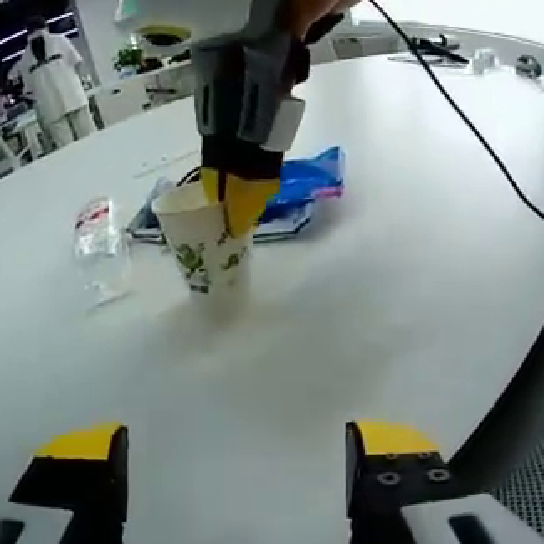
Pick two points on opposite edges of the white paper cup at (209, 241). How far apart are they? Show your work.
True size ≈ 9.5 cm
Endpoints: (184, 186), (237, 301)
Size in pixels = √((237 - 184)² + (301 - 186)²) = 127 px
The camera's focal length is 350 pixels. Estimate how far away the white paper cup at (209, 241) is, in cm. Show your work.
Distance from the camera = focal length · true size / size in pixels = 350 · 9.5 / 127 = 26.2 cm
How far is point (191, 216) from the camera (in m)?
0.22
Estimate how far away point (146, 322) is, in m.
0.29
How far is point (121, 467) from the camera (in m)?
0.09
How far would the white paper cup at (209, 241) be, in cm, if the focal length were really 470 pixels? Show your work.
Distance from the camera = focal length · true size / size in pixels = 470 · 9.5 / 127 = 35.2 cm
